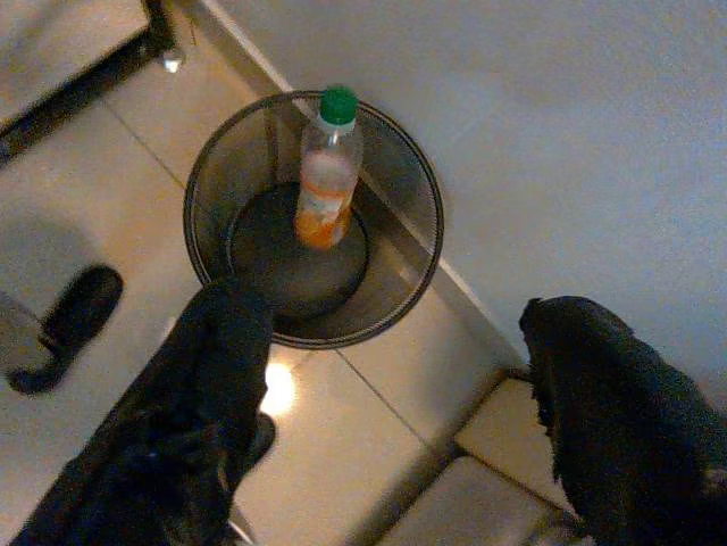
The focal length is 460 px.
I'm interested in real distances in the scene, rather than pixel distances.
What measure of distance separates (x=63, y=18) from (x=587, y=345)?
0.686 metres

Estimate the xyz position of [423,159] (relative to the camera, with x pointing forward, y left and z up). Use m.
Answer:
(0.447, -0.057, 0.106)

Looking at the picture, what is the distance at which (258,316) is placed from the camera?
8.9cm

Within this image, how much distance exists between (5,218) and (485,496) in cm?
70.9

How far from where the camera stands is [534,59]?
0.957ft

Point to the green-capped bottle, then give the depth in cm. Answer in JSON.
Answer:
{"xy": [325, 173], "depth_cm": 44.4}

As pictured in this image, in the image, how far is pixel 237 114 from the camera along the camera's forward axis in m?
0.464

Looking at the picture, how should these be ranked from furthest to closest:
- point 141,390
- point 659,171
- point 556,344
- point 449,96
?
point 449,96 → point 659,171 → point 556,344 → point 141,390

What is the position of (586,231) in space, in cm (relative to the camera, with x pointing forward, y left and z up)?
(36.9, -17.9, 3.0)

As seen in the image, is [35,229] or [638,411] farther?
[35,229]

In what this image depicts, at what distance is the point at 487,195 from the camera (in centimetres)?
42.5

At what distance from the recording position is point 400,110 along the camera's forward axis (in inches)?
16.59

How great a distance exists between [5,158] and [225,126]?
35.6cm

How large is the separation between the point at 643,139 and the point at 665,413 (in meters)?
0.269

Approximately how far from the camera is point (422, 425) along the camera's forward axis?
0.682 m

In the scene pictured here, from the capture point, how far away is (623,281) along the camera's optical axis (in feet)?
1.248

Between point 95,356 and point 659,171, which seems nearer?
point 659,171

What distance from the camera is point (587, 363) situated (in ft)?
0.252
